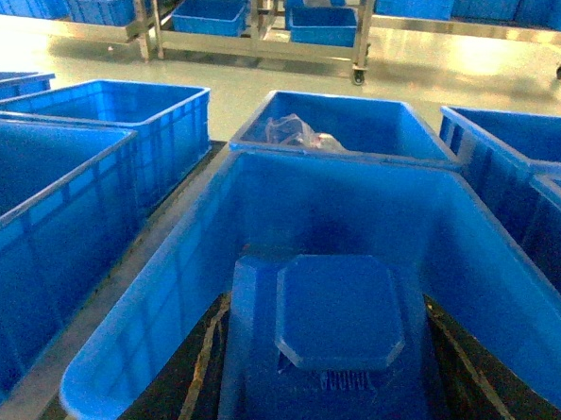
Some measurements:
Of point [378, 248] and point [419, 149], the shallower in depth is point [378, 248].
Of point [522, 323] and point [399, 394], the shallower in depth is point [399, 394].
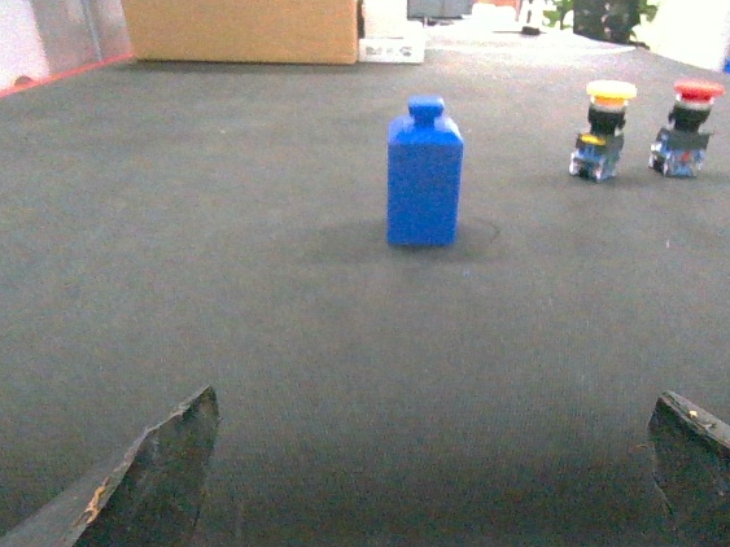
Of point [12, 462] and point [297, 285], the shallower in depth is point [12, 462].
Of point [231, 125] and point [259, 414], the shallower in depth is point [259, 414].
